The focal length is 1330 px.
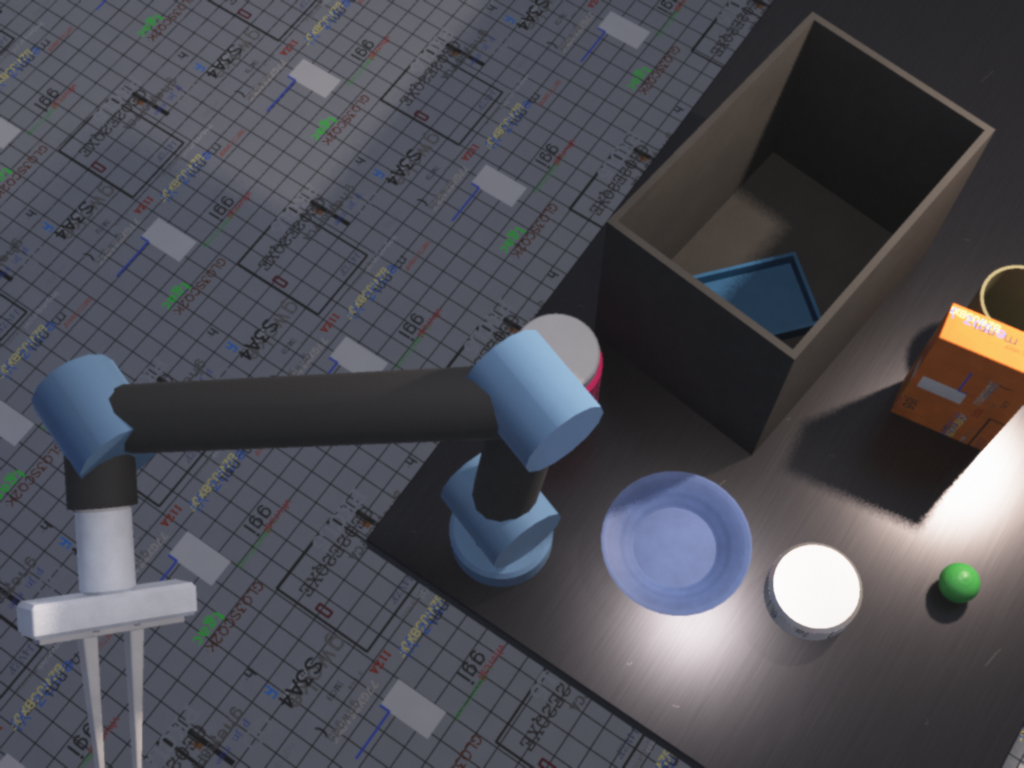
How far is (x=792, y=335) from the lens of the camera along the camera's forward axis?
133.8 cm

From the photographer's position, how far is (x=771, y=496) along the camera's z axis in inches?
50.32

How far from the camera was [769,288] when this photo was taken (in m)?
1.363

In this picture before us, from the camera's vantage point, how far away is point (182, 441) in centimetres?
104.9

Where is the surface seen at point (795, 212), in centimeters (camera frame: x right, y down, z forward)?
(29.8, -18.1, 140.3)

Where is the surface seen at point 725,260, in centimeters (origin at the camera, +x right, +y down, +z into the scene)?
(22.1, -12.8, 138.0)

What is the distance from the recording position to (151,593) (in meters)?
1.087

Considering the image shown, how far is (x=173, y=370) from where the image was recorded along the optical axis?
2100 mm

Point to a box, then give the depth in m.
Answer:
[966,379], 1.198 m

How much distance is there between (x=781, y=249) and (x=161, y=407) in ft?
2.197

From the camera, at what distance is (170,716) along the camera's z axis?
1881 mm

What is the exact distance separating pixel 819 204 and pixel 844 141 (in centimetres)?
9.0

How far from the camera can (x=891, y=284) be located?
1.315 metres

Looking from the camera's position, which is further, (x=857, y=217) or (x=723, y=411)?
(x=857, y=217)

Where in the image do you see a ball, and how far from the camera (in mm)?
[959, 582], 1207 mm

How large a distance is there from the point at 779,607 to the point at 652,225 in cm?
36.8

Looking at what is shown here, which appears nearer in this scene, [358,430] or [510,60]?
[358,430]

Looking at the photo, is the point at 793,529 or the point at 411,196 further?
the point at 411,196

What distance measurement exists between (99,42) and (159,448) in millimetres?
1525
